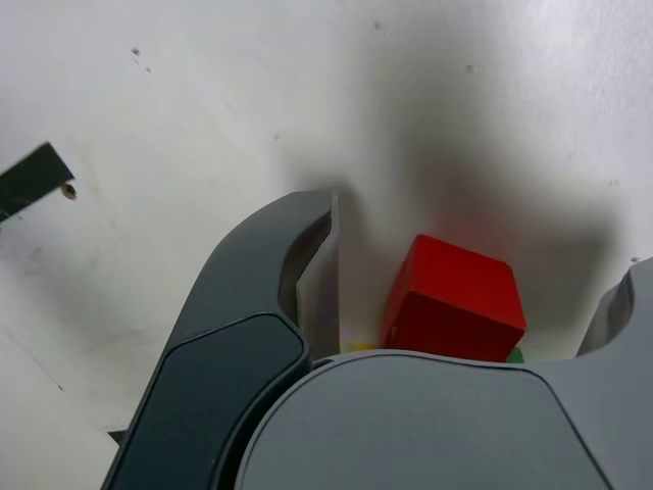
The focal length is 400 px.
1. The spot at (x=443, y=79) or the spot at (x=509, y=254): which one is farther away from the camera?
spot at (x=509, y=254)
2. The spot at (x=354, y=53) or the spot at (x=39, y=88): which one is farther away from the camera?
spot at (x=39, y=88)
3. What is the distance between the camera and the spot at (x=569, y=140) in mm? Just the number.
125
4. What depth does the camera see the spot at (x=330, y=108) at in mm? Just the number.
142
